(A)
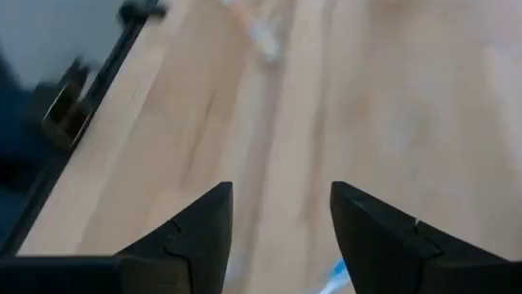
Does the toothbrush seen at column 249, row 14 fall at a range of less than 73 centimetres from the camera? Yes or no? Yes.
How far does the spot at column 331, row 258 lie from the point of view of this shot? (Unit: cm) 25.2
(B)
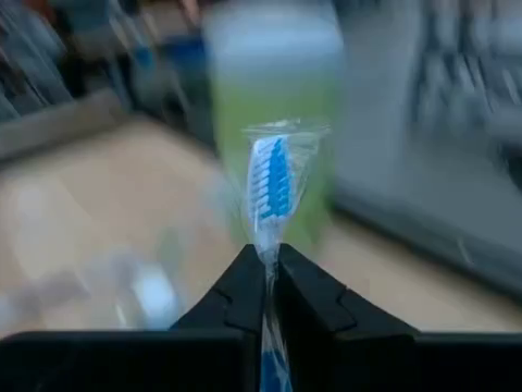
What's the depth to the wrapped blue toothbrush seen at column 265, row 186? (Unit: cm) 10.7
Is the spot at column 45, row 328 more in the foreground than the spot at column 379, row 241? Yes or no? Yes.
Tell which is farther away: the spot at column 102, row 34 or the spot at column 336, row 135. spot at column 102, row 34
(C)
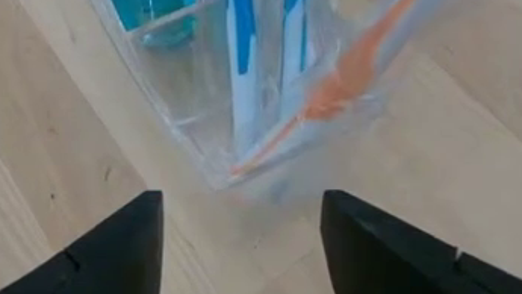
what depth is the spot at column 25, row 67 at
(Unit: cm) 23.1
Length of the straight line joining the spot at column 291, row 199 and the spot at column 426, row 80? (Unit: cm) 8.4
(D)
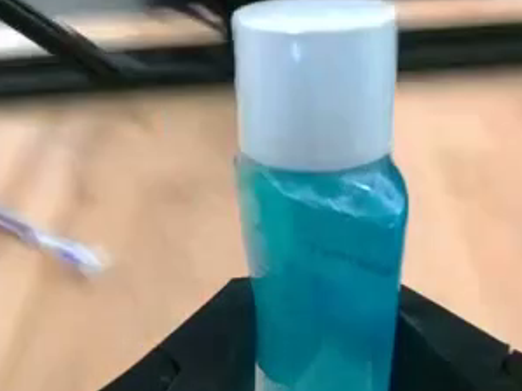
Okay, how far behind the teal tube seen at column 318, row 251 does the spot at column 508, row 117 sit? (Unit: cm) 38.7
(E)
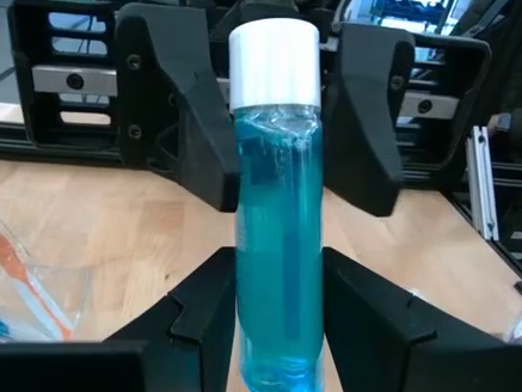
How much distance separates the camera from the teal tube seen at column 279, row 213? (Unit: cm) 8.7
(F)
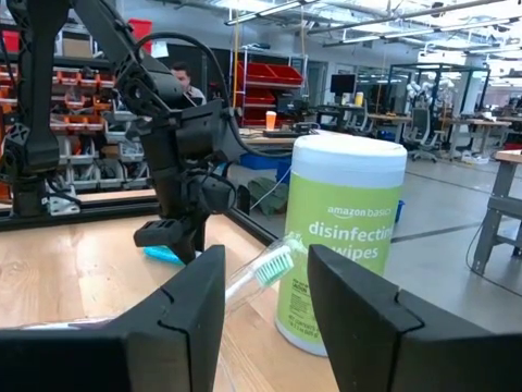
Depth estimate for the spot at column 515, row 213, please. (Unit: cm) 234.8
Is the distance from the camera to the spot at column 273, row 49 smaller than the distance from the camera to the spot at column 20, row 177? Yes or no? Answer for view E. Yes.
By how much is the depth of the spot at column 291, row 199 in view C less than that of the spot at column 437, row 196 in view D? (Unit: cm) 19.3
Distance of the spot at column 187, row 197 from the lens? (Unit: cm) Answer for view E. 46.5
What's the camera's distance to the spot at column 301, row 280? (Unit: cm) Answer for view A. 24.3
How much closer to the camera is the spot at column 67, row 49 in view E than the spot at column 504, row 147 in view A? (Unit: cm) 16.8
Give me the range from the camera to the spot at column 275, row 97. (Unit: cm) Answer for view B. 26.0
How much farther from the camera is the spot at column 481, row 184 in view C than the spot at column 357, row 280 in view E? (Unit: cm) 13.5
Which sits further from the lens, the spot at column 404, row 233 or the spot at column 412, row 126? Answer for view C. spot at column 412, row 126
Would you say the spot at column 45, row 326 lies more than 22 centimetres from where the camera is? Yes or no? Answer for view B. Yes.
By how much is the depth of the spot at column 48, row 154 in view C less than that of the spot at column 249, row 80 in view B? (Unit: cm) 4.3
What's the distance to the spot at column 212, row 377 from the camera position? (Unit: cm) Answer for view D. 6.5
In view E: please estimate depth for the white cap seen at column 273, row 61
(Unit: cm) 8.7
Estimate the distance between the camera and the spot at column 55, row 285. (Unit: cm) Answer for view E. 32.3
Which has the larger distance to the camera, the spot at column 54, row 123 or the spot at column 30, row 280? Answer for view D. spot at column 54, row 123
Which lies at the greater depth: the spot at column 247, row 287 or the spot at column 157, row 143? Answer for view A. spot at column 157, row 143
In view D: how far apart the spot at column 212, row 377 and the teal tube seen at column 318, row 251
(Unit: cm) 2.4
